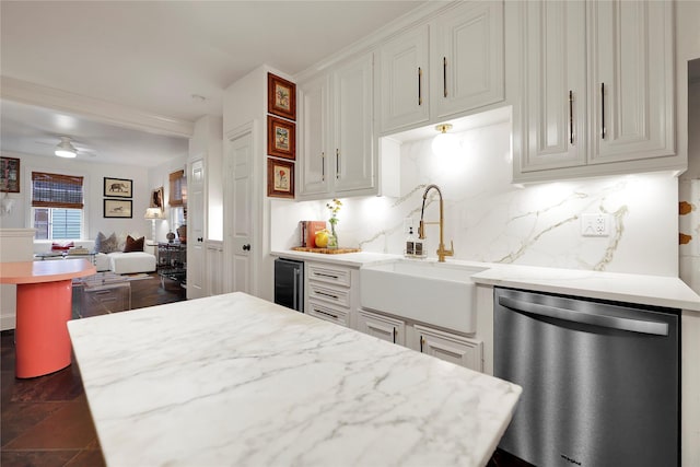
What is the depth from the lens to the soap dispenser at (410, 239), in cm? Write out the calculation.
Opposite edges: (410, 226), (409, 256)
Physical size across the view: about 23.2 cm
Size in pixels = sqrt((410 - 409)^2 + (256 - 226)^2) = 30 px
Focal length: about 320 px
Distance = focal length * physical size / size in pixels = 320 * 23.2 / 30 = 247.5 cm
